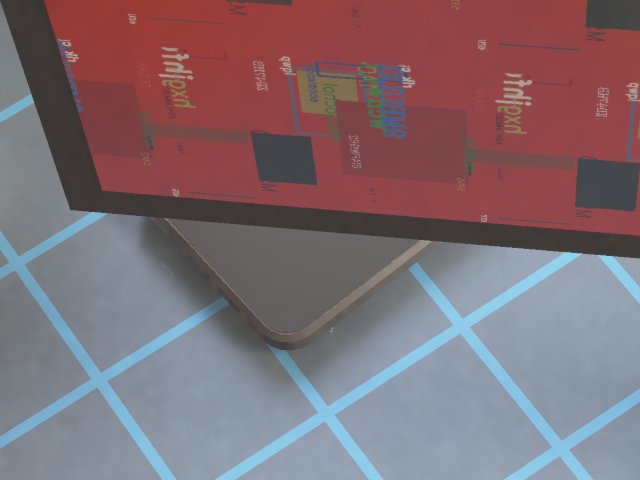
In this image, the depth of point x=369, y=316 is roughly 24.8 inches.
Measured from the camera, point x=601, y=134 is 17.5 inches away.
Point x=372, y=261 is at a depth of 24.8 inches.
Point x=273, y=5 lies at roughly 16.5 inches from the camera.
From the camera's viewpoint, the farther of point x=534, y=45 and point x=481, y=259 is point x=481, y=259.
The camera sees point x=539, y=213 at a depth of 18.7 inches.
